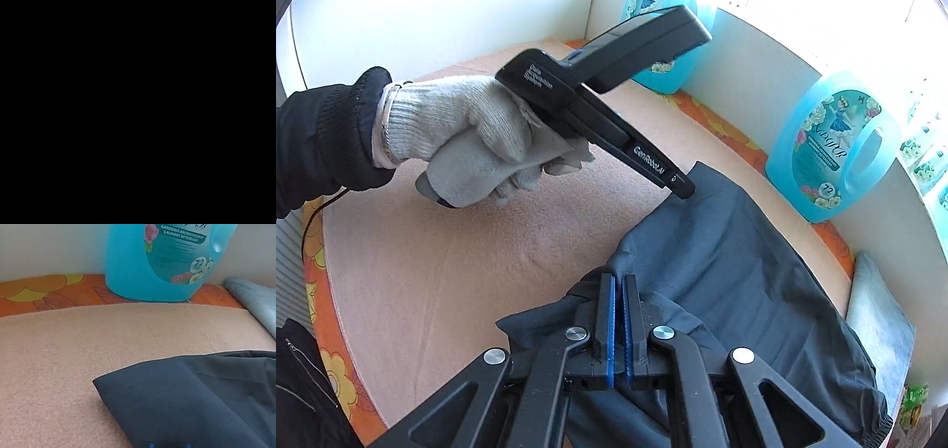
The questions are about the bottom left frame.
The range from the camera to the orange flowered sheet at column 31, row 292 is 24.6 cm.
The dark grey pants at column 270, row 409 sit 18.2 cm from the camera.
Depth-wise, of the surface at column 221, row 290 and the surface at column 177, row 271, the nearer is the surface at column 177, row 271.
Taking depth into account, the dark grey pants at column 270, row 409 and the orange flowered sheet at column 31, row 292 are 27.8 cm apart.
Out of the surface at column 84, row 377 and the surface at column 94, row 295, closest to the camera is the surface at column 84, row 377.
The distance between the lens and the surface at column 192, row 233 is 23.7 cm.
The range from the camera to the surface at column 84, row 400 is 15.9 cm.
The scene depth at the surface at column 1, row 302 is 22.1 cm.
